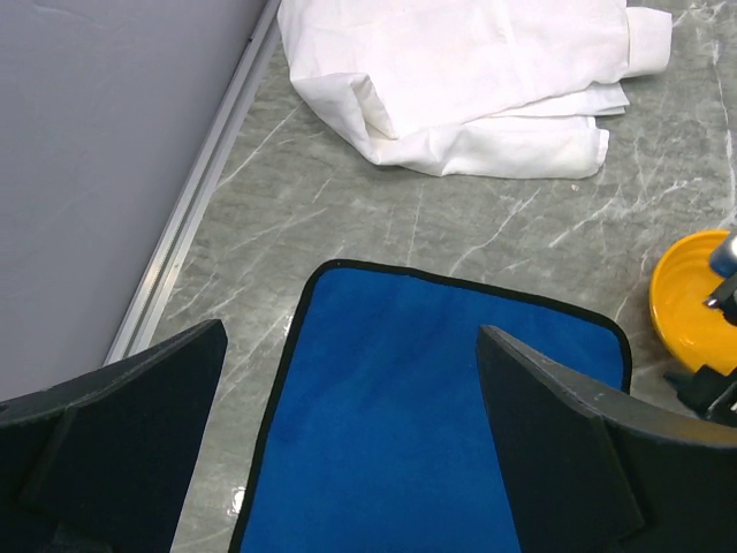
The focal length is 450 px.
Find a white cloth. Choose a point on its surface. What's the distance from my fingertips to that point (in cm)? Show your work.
Where the fingertips would meet: at (349, 333), depth: about 14.9 cm
White cloth: at (439, 86), depth: about 43.1 cm
Ahead = object depth - fingertip depth = 43.1 - 14.9 = 28.2 cm
Right of the fingertips: about 7.5 cm
Down from the fingertips: about -20.3 cm
Total distance = sqrt(ahead^2 + right^2 + down^2) = sqrt(28.2^2 + 7.5^2 + (-20.3)^2) = 35.5 cm
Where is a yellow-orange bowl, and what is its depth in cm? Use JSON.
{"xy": [694, 331], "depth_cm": 36.5}
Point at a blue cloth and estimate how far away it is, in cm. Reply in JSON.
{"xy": [377, 461], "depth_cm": 34.8}
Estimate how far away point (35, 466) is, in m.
0.066
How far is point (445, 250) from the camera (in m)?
0.402
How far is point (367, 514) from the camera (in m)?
0.337
